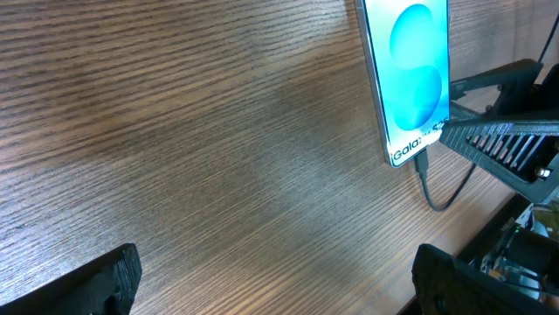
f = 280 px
The vertical component of the phone's offset from the gripper axis, in the wrist image, is 0.069 m up.
The lateral move that lines the hand up with the phone is 0.081 m to the right.
The forward offset of the phone from the gripper's fingertips along the gripper's axis is 0.134 m.
